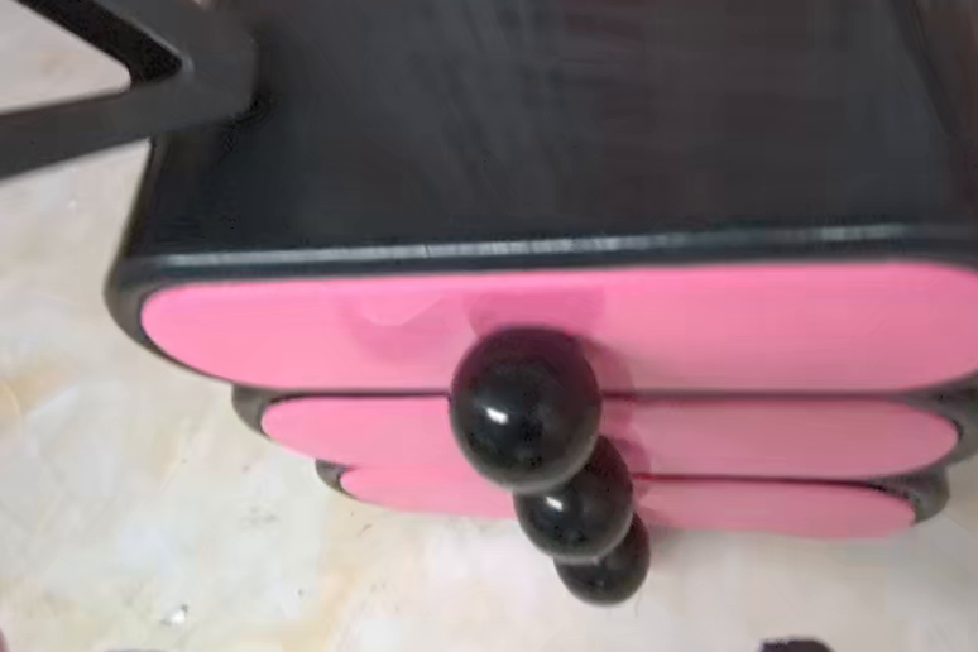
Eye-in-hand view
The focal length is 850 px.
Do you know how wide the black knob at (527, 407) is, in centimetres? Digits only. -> 2.8
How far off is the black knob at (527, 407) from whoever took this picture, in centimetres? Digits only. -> 15.8
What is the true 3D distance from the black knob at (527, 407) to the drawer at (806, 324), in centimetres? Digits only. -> 5.2
